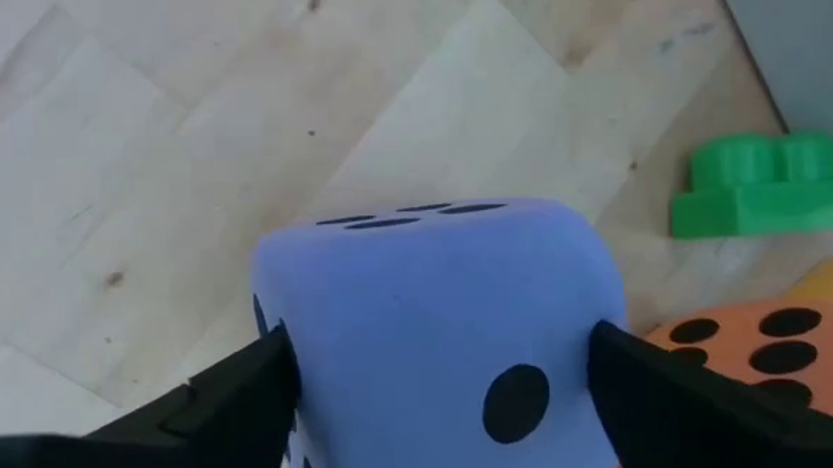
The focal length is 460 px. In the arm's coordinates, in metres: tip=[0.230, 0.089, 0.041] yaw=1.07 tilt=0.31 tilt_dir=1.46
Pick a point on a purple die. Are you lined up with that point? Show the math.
Purple die: pixel (437, 341)
Spot straight below the gripper: (441, 340)
Error right in the picture ≈ -0.009 m
Error up in the picture ≈ 0.010 m
Picture right, in the arm's axes = (cos(yaw), sin(yaw)) = (cos(1.07), sin(1.07)) = (0.480, 0.877)
Picture up, in the arm's axes = (-sin(yaw), cos(yaw)) = (-0.877, 0.480)
Move = error right × picture right + error up × picture up = -0.009 × (0.480, 0.877) + 0.010 × (-0.877, 0.480) = (-0.013, -0.003) m
Goal = tip + move = (0.230, 0.089) + (-0.013, -0.003) = (0.217, 0.086) m
Length of the move = √((-0.013)² + (-0.003)²) = 0.013 m
Lined up (within 0.02 m)? 0.013 < 0.02, so yes
